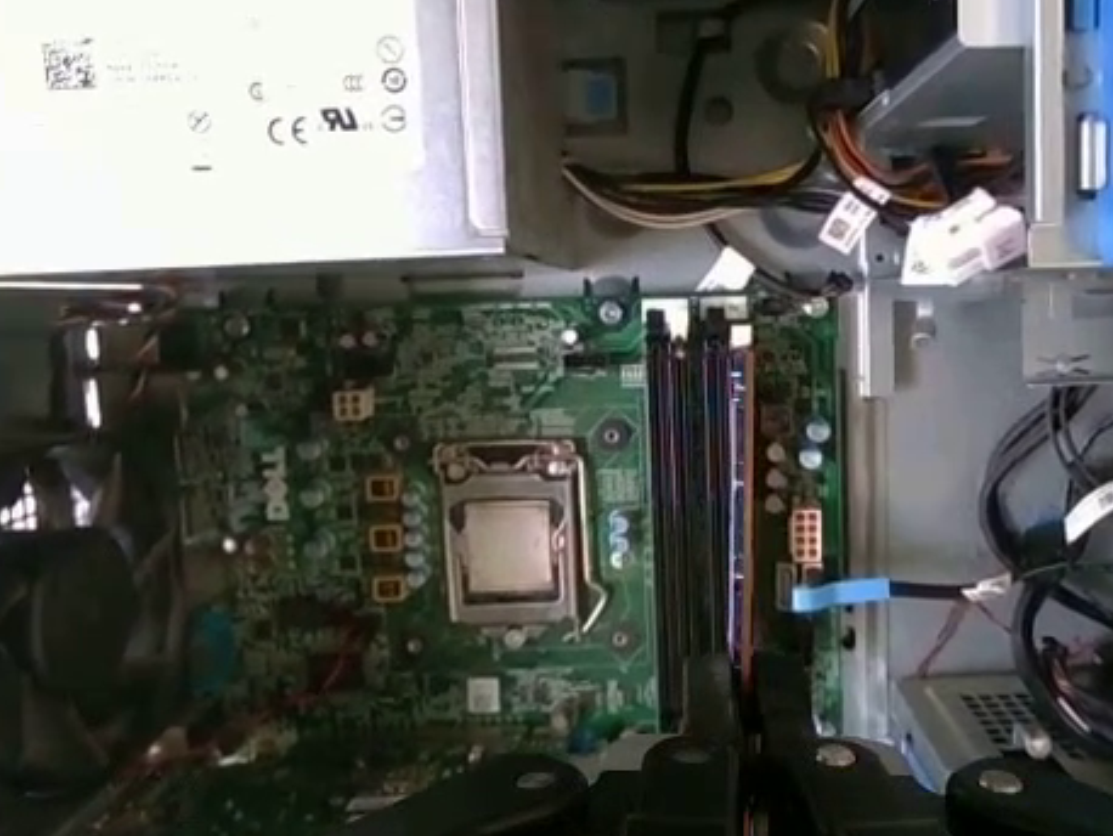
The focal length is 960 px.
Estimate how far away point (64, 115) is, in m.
0.19
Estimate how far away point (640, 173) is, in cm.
32.9
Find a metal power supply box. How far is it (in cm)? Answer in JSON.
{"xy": [253, 57], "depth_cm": 19.0}
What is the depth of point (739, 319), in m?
0.33
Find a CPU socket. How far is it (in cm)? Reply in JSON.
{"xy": [511, 494], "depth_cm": 34.1}
